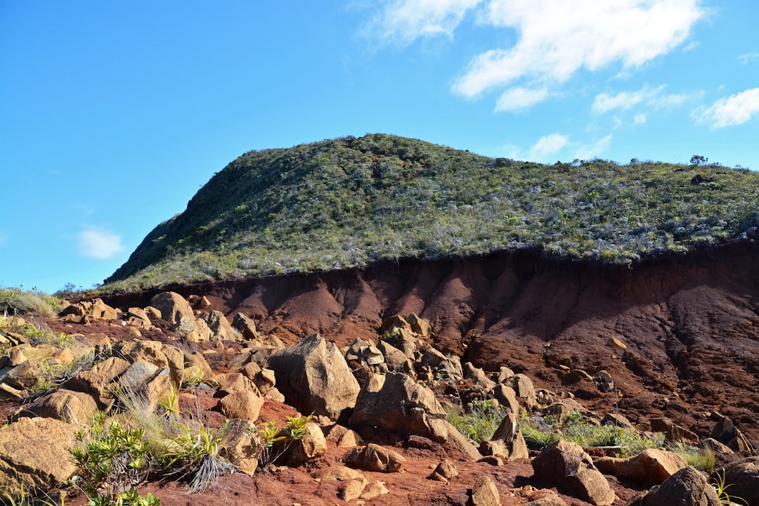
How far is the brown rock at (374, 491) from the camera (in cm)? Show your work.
Edges: (360, 497), (386, 487)
Physical size: about 22.5 cm
Size in pixels = sqrt((386 - 360)^2 + (497 - 487)^2) = 28 px
Focal length: about 550 px
Distance from the camera = focal length * physical size / size in pixels = 550 * 22.5 / 28 = 442.0 cm
